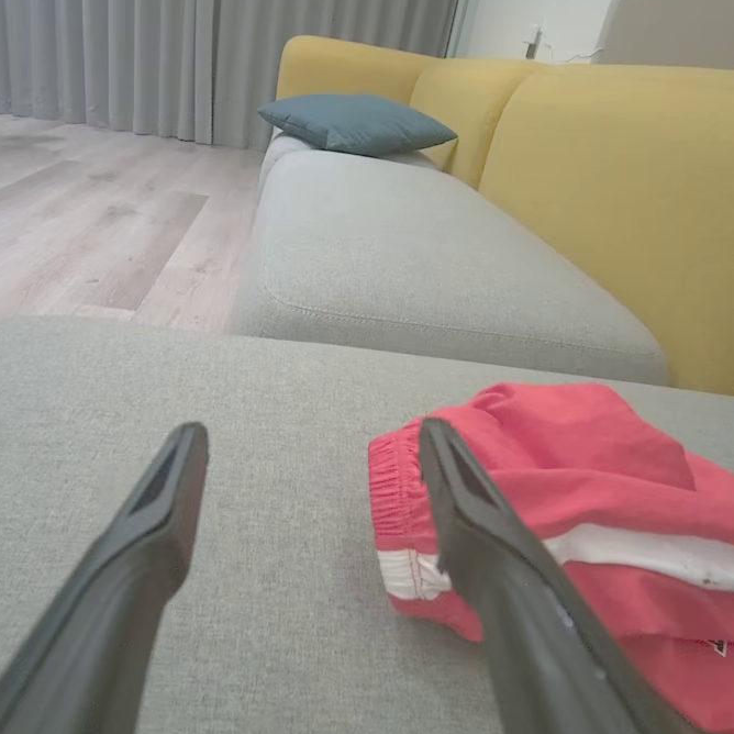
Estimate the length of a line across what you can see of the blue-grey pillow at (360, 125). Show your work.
Physical size ≈ 54.6 cm
Edges: (274, 125), (444, 125)
Size in pixels = 444 − 274 = 170 px
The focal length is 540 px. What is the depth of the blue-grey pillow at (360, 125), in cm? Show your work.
Distance = focal length × physical size / size in pixels = 540 × 54.6 / 170 = 173.4 cm
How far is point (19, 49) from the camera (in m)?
3.212
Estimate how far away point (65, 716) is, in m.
0.052
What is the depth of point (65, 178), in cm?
222.5
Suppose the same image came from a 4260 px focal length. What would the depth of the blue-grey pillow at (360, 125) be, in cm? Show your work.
Distance = focal length × physical size / size in pixels = 4260 × 54.6 / 170 = 1368.2 cm
